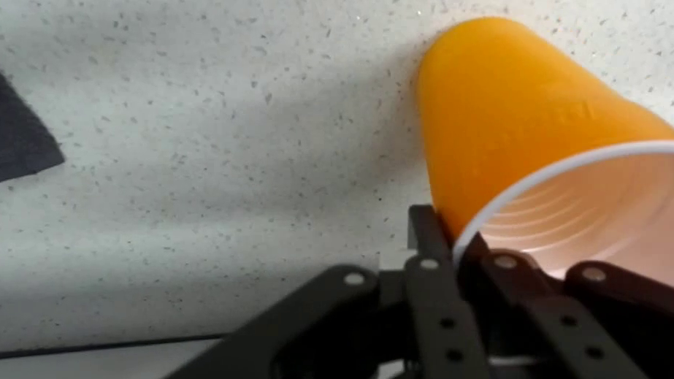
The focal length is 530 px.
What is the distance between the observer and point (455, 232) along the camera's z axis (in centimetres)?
14.3

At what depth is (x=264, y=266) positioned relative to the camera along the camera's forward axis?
310 mm

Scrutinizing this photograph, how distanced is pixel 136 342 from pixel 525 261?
0.290 metres

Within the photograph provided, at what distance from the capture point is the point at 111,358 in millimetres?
338

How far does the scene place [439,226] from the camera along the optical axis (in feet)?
0.490

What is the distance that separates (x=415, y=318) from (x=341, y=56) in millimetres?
153

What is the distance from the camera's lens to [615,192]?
7.42 inches

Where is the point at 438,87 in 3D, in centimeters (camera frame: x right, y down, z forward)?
(3.7, -3.8, 19.5)

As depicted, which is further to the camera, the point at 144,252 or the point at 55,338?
the point at 55,338

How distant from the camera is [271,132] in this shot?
0.250 meters

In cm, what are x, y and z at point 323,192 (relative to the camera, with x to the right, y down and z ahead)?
(-0.7, 0.2, 27.7)

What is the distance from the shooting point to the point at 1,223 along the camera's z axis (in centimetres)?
27.1

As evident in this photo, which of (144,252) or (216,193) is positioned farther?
(144,252)

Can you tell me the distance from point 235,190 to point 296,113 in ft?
0.181

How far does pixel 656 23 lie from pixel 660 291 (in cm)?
16.7

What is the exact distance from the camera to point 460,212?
0.469 feet

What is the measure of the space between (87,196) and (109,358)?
0.128m

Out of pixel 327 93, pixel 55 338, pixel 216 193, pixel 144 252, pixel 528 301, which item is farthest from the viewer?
pixel 55 338

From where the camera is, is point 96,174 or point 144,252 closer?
point 96,174

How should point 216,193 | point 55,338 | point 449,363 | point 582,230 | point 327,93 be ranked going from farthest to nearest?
point 55,338
point 216,193
point 327,93
point 582,230
point 449,363

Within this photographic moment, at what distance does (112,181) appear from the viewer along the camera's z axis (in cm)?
26.0

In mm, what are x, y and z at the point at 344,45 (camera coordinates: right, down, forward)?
(3, -61, 225)

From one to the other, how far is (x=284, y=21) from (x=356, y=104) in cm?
5.1
